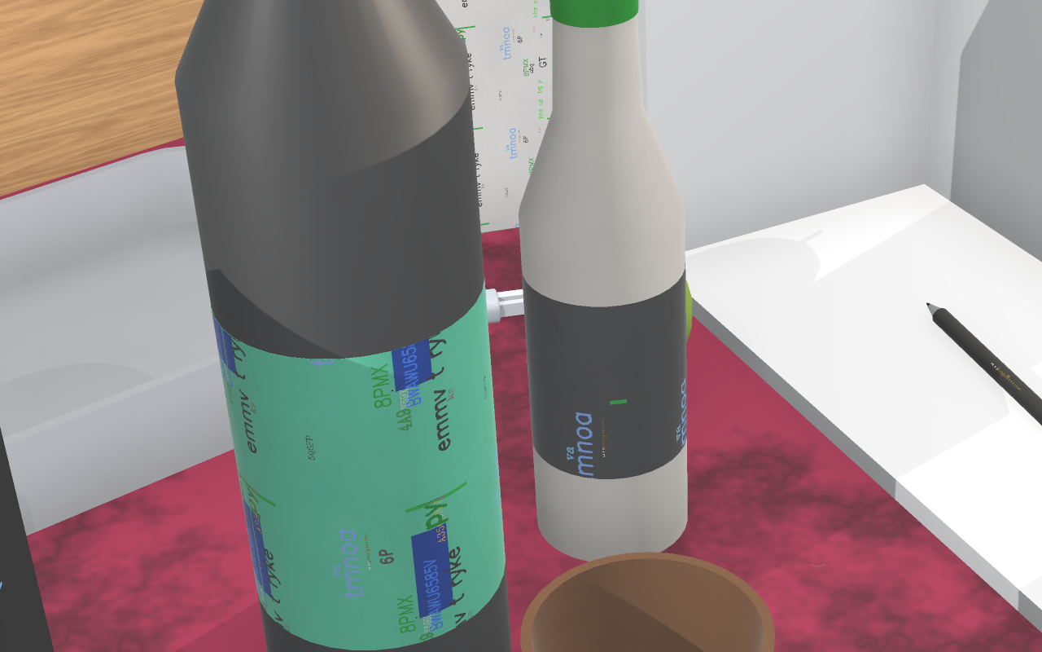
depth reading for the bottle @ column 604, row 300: 0.659m
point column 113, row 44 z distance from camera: 1.022m
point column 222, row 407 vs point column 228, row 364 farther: point column 222, row 407
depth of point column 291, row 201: 0.537m
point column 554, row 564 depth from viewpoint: 0.721m
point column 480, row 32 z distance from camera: 0.897m
